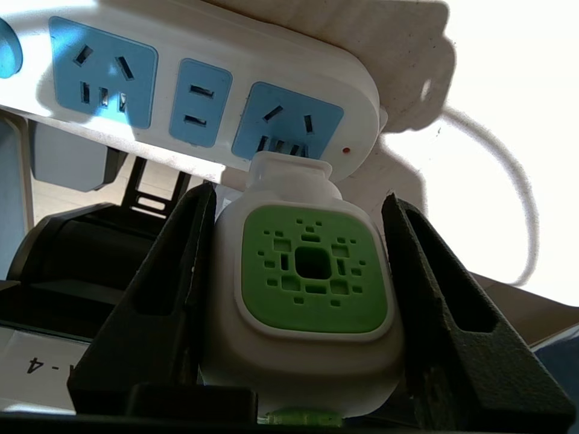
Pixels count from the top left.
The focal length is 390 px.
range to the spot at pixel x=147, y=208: 700 mm
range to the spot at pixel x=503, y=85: 171 mm
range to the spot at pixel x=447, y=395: 70 mm
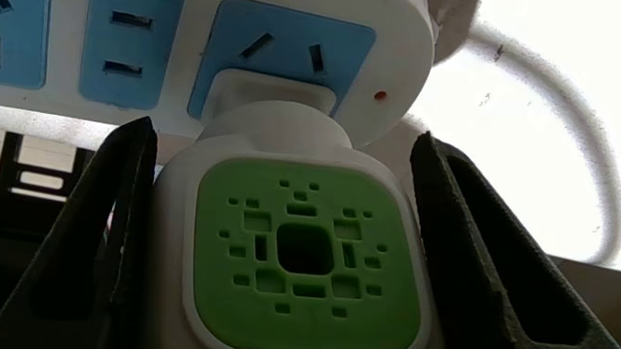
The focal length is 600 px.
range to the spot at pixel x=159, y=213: 89 mm
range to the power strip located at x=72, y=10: 124 mm
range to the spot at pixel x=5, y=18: 123 mm
